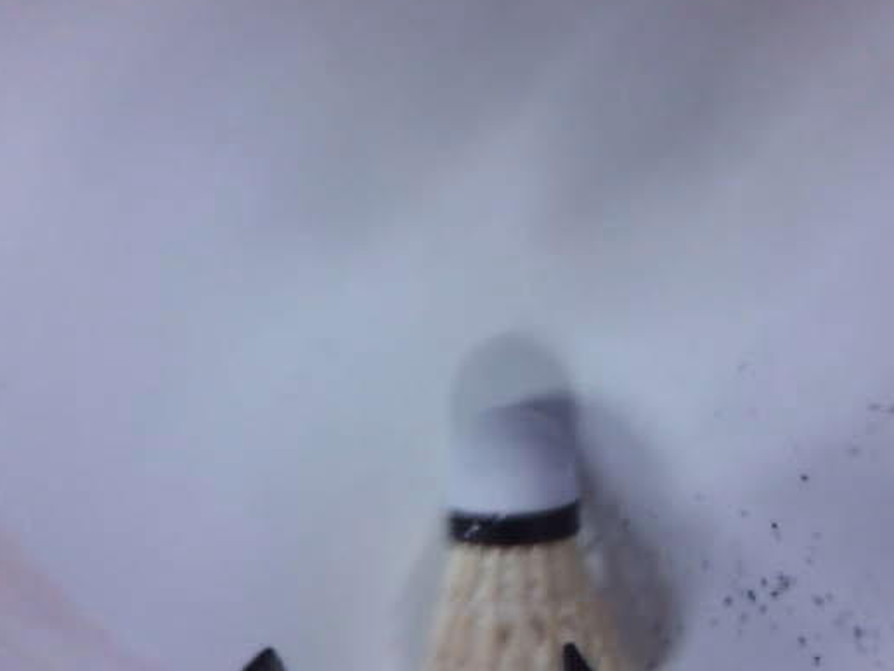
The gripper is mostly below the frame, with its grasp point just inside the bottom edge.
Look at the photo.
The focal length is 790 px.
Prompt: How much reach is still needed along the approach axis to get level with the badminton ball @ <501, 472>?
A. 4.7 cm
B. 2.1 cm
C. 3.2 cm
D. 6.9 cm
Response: D

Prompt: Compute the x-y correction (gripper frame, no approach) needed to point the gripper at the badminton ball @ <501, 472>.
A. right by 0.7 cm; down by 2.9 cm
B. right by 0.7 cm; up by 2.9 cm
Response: A

